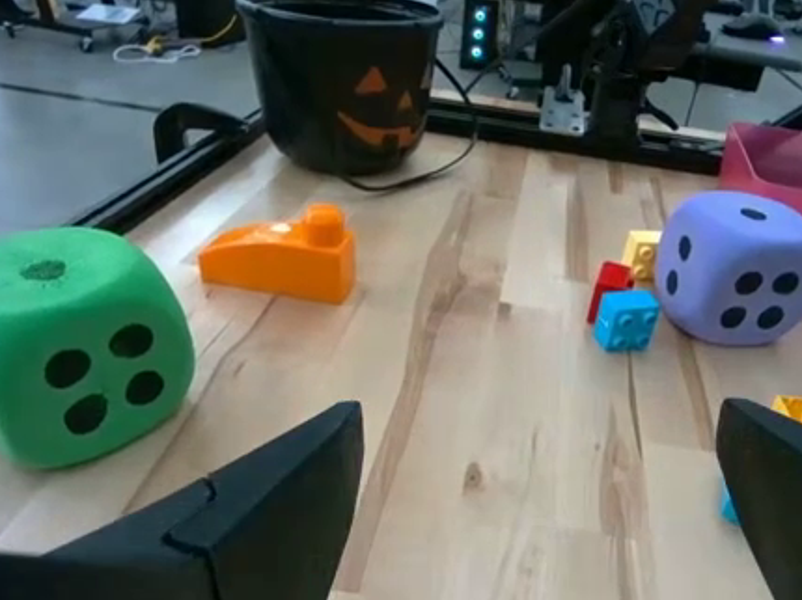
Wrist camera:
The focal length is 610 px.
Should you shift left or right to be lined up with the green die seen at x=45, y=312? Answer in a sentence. The green die seen at x=45, y=312 lies to the gripper's left.
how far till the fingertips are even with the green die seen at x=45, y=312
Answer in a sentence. In the pointing direction, the distance still to close between the jaws and the green die seen at x=45, y=312 is 11.8 centimeters.
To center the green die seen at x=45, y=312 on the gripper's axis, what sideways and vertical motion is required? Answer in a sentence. The in-plane displacement from the gripper axis to the green die seen at x=45, y=312 amounts to 18.0 centimeters to the left and 2.0 centimeters down.
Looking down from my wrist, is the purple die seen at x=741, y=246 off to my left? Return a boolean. False
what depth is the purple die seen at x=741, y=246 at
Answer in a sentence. In this image, the depth of the purple die seen at x=741, y=246 is roughly 35.9 centimeters.
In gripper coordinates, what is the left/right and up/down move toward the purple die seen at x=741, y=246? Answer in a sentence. The alignment correction needed for the purple die seen at x=741, y=246 in the end effector's frame is 13.7 centimeters to the right and 2.7 centimeters down.
